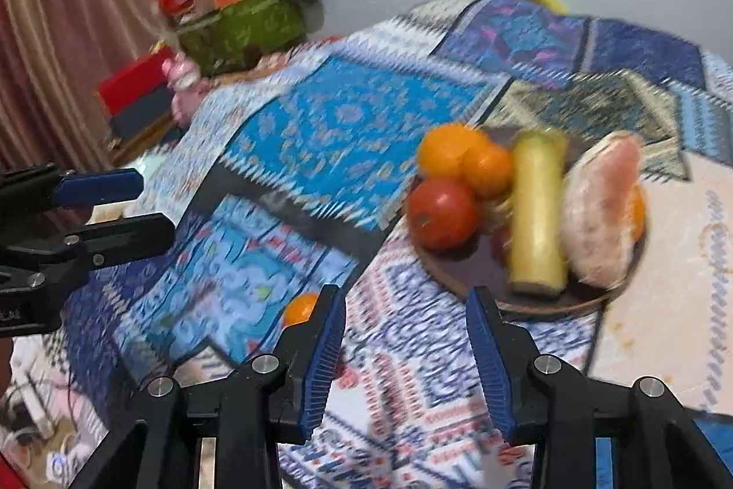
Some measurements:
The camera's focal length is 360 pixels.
**Question:** Turning the camera which way, left or right, would fail to move the peeled pink pomelo segment at column 602, row 179 toward the centre of the frame?
**Answer:** Left.

**Question:** After a vertical flip (top swapped with bottom), which half of the image would the peeled pink pomelo segment at column 602, row 179 be in, right or left?
**Answer:** Right.

**Question:** If only the right half of the picture were kept, would the orange at column 486, row 164 be cropped out?
**Answer:** No.

